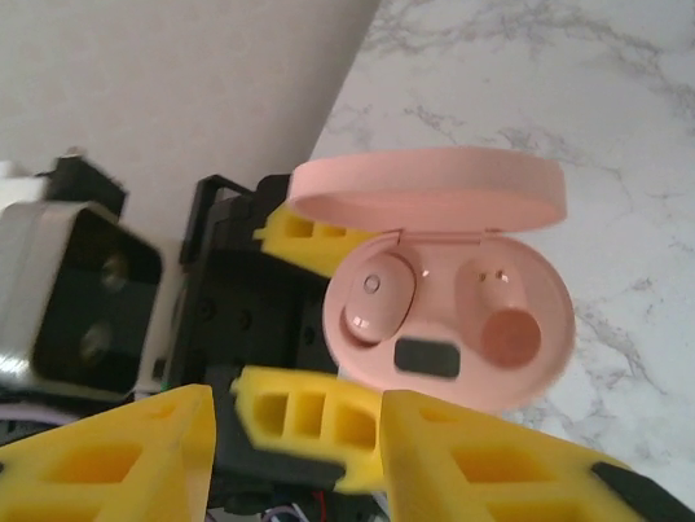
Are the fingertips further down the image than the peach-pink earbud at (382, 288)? yes
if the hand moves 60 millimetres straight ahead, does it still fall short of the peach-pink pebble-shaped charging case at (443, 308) no
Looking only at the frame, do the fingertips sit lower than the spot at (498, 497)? no
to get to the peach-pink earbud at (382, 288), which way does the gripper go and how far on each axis right by 21 millimetres, up by 2 millimetres, forward by 36 millimetres
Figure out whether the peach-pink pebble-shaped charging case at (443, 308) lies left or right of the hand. right
